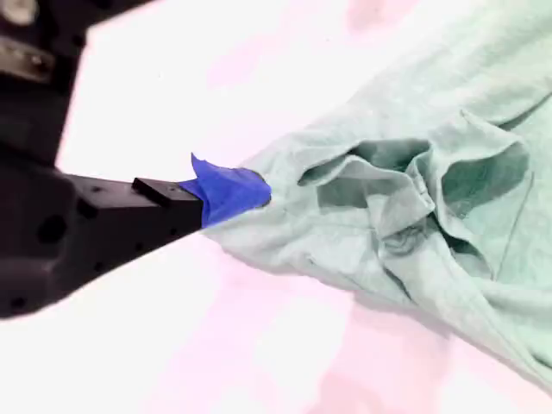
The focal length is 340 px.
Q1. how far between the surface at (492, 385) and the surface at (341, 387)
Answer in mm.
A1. 53 mm

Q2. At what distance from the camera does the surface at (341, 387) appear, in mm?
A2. 133 mm

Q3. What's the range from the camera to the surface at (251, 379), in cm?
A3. 16.3 cm

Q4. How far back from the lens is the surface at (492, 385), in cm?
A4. 10.3 cm

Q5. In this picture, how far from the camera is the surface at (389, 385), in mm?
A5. 122 mm

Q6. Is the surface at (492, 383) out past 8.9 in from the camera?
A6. no

